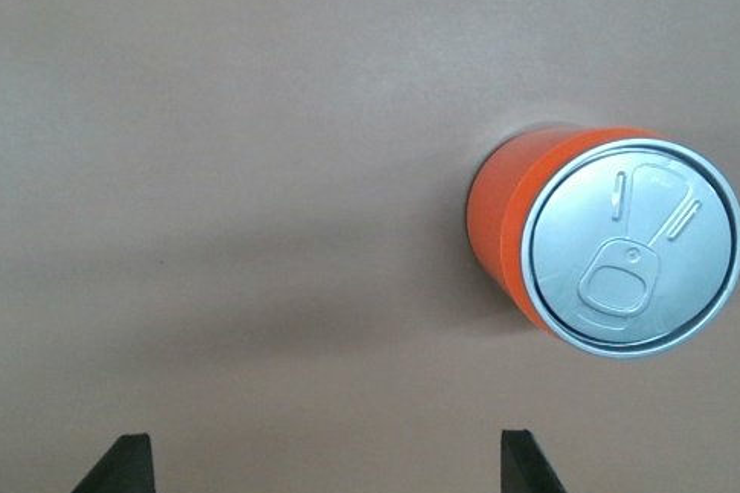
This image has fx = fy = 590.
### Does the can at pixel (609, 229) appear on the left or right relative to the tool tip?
Right.

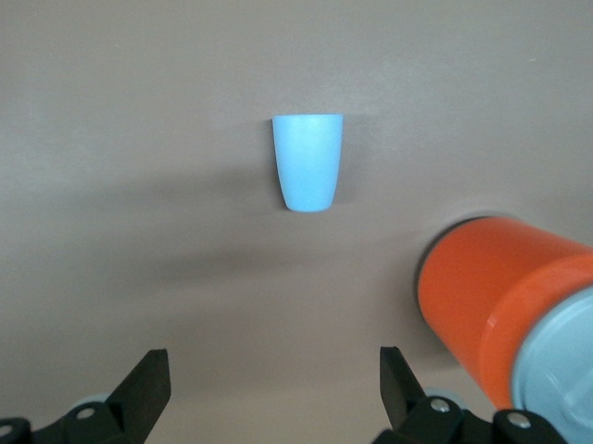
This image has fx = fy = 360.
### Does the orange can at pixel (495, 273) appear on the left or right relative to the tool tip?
Right.

